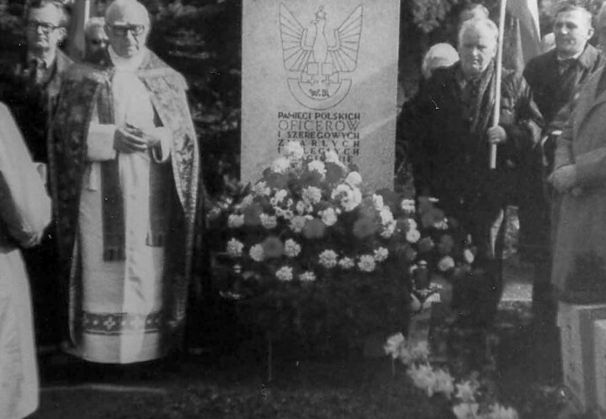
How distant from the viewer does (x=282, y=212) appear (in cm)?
506

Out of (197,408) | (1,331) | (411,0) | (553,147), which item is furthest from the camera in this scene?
(411,0)

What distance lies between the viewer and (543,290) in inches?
217

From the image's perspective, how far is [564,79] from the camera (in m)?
5.37

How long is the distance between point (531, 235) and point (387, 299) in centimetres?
114

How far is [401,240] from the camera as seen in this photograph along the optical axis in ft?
16.9

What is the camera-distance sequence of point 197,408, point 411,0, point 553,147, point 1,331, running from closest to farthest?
point 1,331 → point 197,408 → point 553,147 → point 411,0

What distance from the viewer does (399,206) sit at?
17.5 ft

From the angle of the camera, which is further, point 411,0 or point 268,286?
point 411,0

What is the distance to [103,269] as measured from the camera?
5.10 m

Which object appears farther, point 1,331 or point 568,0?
point 568,0

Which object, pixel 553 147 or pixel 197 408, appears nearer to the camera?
pixel 197 408

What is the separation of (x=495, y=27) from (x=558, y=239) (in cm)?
139

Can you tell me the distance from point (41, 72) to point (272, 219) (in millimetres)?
1472

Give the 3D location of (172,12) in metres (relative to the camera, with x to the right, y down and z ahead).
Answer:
(-0.80, -1.20, 5.85)

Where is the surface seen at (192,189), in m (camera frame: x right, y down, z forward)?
(-0.61, -0.11, 5.24)

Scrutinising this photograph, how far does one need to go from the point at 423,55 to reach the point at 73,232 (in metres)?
3.03

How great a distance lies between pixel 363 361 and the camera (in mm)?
5077

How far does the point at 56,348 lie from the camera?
5.29 metres

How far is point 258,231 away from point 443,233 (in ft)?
3.59

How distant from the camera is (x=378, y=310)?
4.99 meters

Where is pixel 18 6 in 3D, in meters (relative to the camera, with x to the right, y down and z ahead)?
(-1.69, -1.20, 5.68)

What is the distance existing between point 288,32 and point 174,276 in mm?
1543
